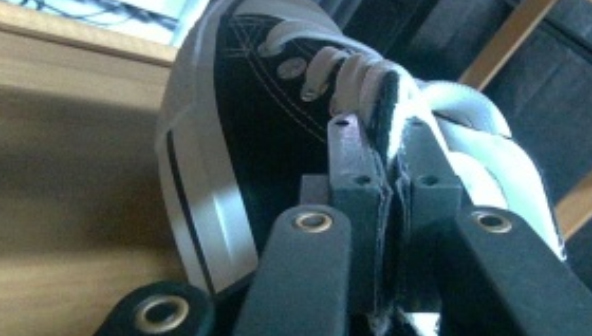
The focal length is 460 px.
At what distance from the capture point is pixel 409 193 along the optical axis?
8.1 centimetres

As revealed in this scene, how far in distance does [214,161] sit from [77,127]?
0.302 feet

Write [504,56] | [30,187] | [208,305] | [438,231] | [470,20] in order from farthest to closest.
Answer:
[470,20]
[504,56]
[30,187]
[438,231]
[208,305]

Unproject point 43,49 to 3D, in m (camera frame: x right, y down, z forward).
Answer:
(-0.115, -0.054, 0.213)

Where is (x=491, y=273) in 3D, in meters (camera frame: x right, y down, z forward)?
(0.026, 0.014, 0.061)

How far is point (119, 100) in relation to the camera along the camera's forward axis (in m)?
0.215

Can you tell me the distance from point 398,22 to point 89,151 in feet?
4.689

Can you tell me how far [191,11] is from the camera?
161.5 cm

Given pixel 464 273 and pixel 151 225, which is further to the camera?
pixel 151 225

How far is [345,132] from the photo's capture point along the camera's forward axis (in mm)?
101

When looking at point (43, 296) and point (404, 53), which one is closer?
point (43, 296)

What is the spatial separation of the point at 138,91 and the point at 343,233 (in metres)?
0.185

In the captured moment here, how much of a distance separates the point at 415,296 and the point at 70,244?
0.365 ft

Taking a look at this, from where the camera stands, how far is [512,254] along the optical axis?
64mm

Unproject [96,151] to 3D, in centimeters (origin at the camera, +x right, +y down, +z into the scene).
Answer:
(-7.7, -0.7, 18.3)

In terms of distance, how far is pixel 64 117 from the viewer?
0.617 ft

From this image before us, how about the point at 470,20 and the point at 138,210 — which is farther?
the point at 470,20

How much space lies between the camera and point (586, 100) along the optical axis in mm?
1174

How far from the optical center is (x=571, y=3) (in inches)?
47.11

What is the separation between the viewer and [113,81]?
0.731 ft

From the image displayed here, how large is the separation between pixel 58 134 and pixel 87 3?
5.315ft

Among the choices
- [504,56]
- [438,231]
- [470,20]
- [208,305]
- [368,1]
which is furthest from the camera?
[368,1]

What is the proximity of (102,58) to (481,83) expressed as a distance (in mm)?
306
